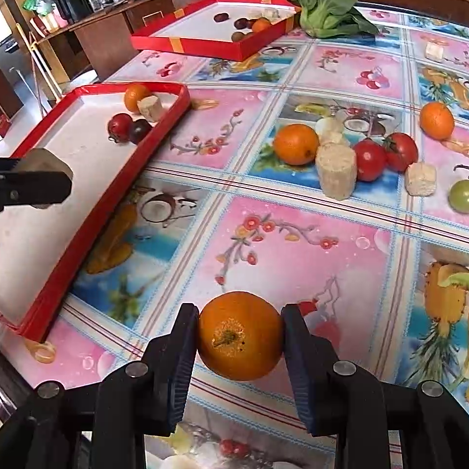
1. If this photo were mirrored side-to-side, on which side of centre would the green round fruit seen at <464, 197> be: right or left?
left
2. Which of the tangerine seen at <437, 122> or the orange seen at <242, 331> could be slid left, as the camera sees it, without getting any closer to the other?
the orange
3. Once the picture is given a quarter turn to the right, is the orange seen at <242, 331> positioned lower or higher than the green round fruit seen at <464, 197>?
higher
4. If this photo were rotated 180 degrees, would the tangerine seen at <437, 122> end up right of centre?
no
